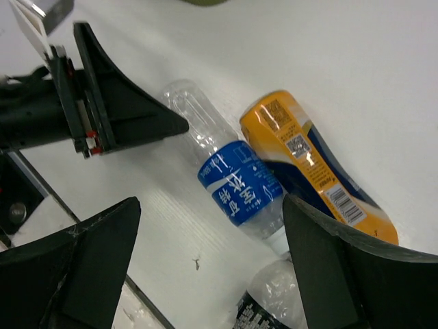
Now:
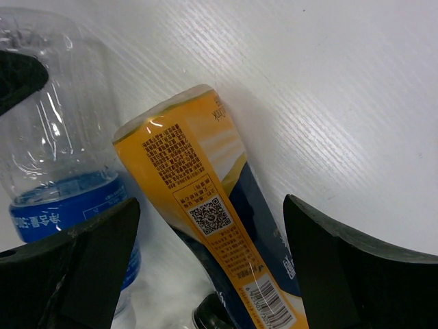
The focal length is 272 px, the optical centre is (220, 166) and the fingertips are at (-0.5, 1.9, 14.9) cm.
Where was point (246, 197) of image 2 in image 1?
[316, 138]
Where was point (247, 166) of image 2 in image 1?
[313, 125]
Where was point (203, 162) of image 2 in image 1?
[291, 116]
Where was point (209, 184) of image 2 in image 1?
[295, 127]
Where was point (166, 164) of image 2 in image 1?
[272, 119]
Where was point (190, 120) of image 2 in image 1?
[281, 98]
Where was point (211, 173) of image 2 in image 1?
[296, 122]
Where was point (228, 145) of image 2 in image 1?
[302, 112]
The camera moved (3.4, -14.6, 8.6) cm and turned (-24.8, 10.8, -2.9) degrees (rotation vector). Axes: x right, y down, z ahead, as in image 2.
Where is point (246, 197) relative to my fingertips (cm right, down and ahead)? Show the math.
Same point in image 1: (316, 138)
Lens distortion: small
Without the rotation = (316, 138) rotated by (24.8, -10.8, 2.9) degrees = (275, 14)
Shift in y = 14 − 197 = -183 px
Pixels from centre = 14 − 166 = -152 px
Depth = (focal length × move down − pixels from centre × move ahead) / shift = (272 × (-14.6) − (-152) × 8.6) / (-183) = (-3971.2 − (-1307.2)) / (-183) = -2664 / (-183) = 14.6 cm
Right of the camera = (x − centre x) × depth / focal length = (246 − 220) × 14.6 / 272 = 1.4 cm
Down from the camera = (y − centre y) × depth / focal length = (197 − 166) × 14.6 / 272 = 1.7 cm
From the fingertips = (right, down, depth) − fingertips = (1.4, 1.7, 14.6) − (-0.5, 1.9, 14.9) = (1.9, -0.2, -0.3) cm
Would closing now pinch that exact spot? yes
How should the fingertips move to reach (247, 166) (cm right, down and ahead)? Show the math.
Same point in image 1: (313, 125)
Lens distortion: small
Without the rotation = (313, 125) rotated by (24.8, -10.8, 2.9) degrees = (274, -3)
Shift in y = -3 − 166 = -169 px
Pixels from centre = -3 − 166 = -169 px
Depth = (focal length × move down − pixels from centre × move ahead) / shift = (272 × (-14.6) − (-169) × 8.6) / (-169) = (-3971.2 − (-1453.4)) / (-169) = -2517.8 / (-169) = 14.9 cm
Right of the camera = (x − centre x) × depth / focal length = (247 − 220) × 14.9 / 272 = 1.5 cm
Down from the camera = (y − centre y) × depth / focal length = (166 − 166) × 14.9 / 272 = 0.0 cm
From the fingertips = (right, down, depth) − fingertips = (1.5, 0.0, 14.9) − (-0.5, 1.9, 14.9) = (2.0, -1.9, 0.0) cm
Would closing now pinch that exact spot? maybe
